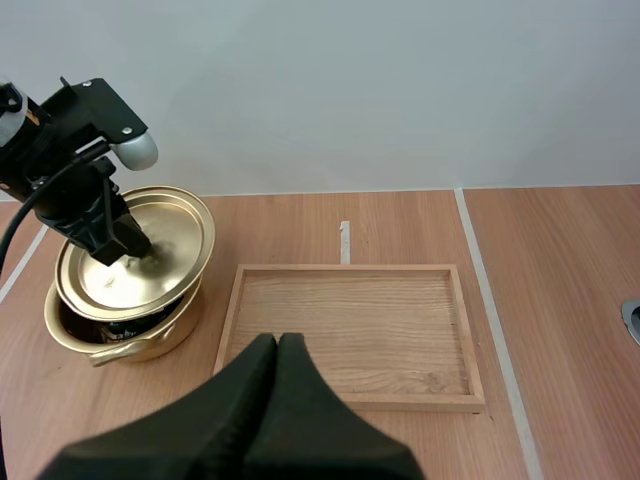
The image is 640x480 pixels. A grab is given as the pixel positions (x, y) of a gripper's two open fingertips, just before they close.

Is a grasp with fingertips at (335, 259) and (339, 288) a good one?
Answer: Yes

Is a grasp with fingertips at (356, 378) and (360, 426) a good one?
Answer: Yes

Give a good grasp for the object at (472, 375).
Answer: [[341, 418], [342, 385]]

